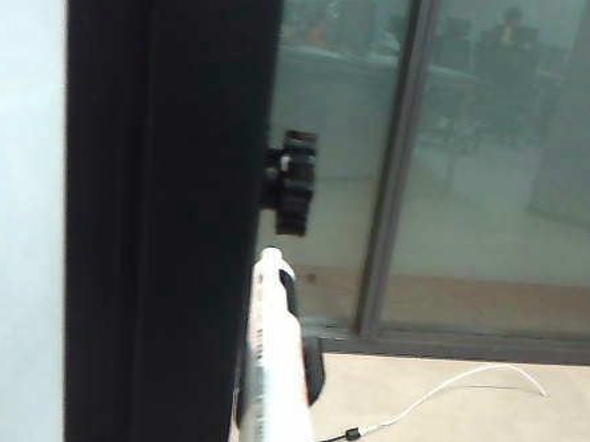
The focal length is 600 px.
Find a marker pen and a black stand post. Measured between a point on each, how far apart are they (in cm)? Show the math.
Marker pen: pixel (277, 410), depth ≈ 12.4 cm
Black stand post: pixel (176, 262), depth ≈ 11.5 cm
Difference in the image plane ≈ 3.5 cm
Depth difference = 12.4 - 11.5 = 0.9 cm
Total distance = √(difference in the image plane² + depth difference²) = √(3.5² + 0.9²) = 3.6 cm
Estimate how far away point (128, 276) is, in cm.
11.8
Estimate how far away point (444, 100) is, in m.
1.530
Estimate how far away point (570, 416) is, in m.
1.716
